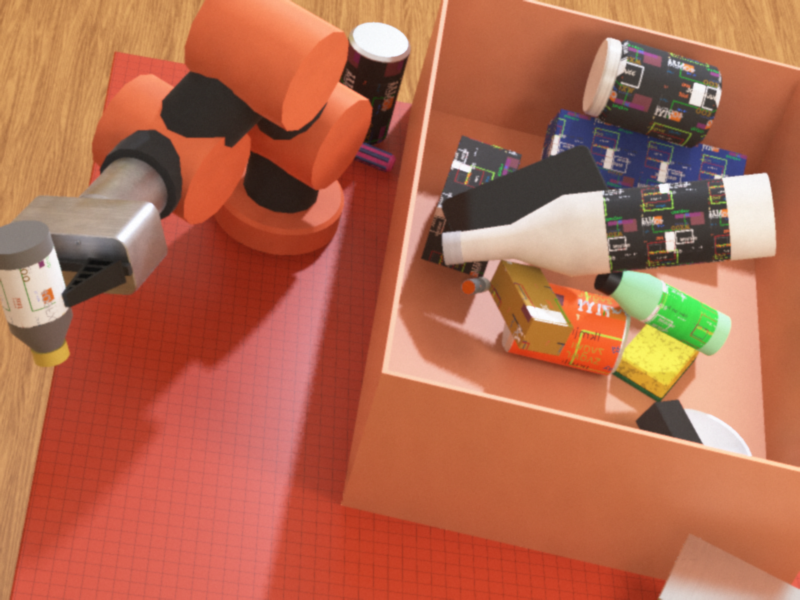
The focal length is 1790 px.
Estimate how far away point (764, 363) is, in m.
1.806
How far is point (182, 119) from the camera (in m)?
1.611
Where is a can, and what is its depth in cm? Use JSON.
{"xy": [376, 72], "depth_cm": 186.3}
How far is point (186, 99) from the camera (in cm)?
160.7
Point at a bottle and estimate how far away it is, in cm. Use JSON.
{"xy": [34, 291], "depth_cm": 143.7}
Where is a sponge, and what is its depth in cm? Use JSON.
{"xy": [654, 362], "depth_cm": 174.6}
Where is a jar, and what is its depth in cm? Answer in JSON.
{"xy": [653, 92], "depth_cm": 182.2}
